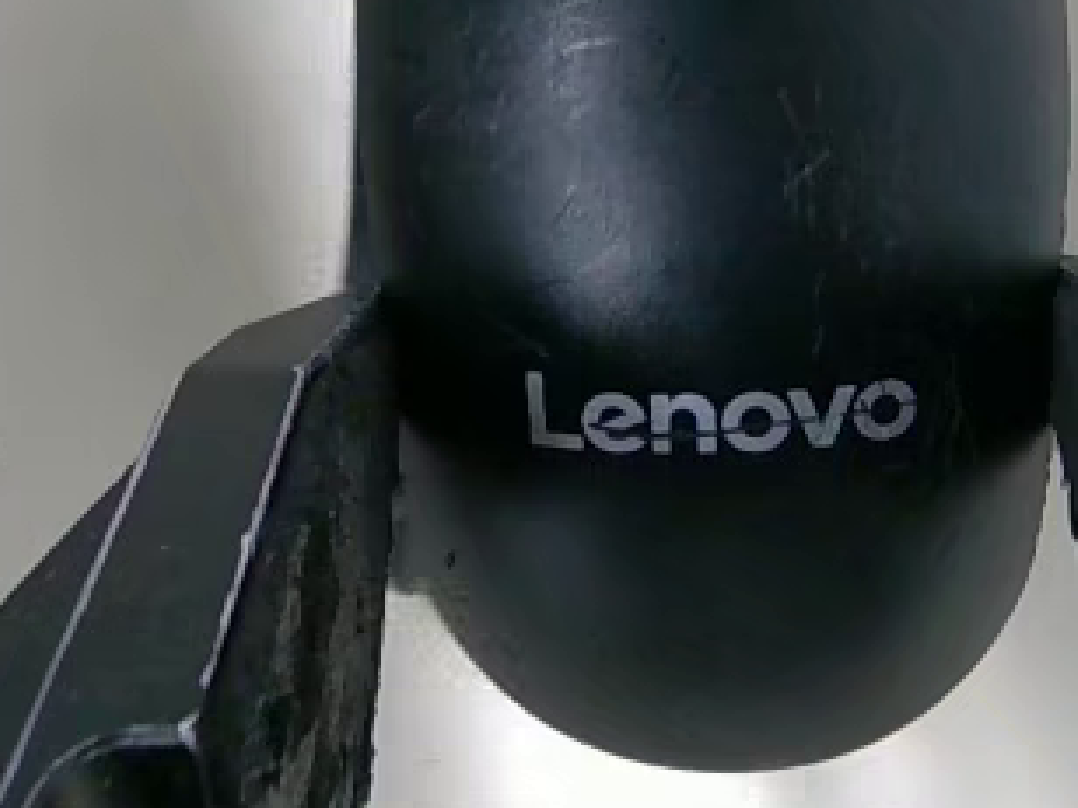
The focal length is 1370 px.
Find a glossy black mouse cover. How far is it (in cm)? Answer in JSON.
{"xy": [715, 85], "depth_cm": 8.8}
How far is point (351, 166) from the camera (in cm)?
13.4
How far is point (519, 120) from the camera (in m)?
0.091
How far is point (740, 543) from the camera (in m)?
0.087
